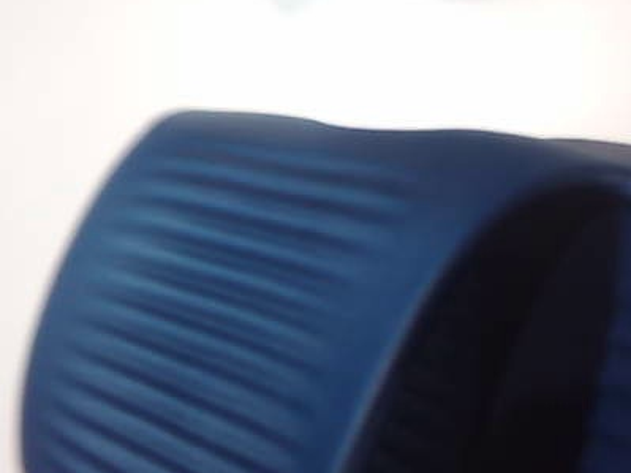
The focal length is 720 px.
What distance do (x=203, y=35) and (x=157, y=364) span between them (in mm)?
235

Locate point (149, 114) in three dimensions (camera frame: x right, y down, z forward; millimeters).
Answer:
(-75, -55, 336)

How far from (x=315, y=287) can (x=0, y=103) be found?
37.4cm

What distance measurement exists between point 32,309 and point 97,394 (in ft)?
0.98

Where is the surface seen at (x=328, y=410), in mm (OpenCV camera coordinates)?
(2, 23, 94)

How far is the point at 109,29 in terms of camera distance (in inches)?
14.15

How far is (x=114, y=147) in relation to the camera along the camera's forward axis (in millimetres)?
351

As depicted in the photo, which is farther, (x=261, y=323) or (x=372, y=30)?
(x=372, y=30)

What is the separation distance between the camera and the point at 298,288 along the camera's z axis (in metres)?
0.10

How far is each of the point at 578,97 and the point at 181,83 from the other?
180mm

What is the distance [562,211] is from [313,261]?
54mm

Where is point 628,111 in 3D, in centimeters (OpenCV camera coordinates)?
(8.9, -3.5, 19.9)

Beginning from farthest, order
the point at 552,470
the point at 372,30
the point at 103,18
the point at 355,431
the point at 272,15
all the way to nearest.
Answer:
the point at 103,18 → the point at 272,15 → the point at 372,30 → the point at 552,470 → the point at 355,431

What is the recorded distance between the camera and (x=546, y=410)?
0.464ft

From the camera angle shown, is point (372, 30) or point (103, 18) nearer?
point (372, 30)

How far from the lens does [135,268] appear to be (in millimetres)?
112

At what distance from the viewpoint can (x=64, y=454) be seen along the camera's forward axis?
0.11m

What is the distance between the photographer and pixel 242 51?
0.30 m

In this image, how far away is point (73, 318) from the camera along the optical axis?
11.7 centimetres

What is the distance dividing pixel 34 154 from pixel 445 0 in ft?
0.82

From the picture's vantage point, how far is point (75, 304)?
11.7 cm

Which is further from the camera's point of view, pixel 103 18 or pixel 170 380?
pixel 103 18

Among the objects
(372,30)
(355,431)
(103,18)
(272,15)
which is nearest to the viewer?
(355,431)
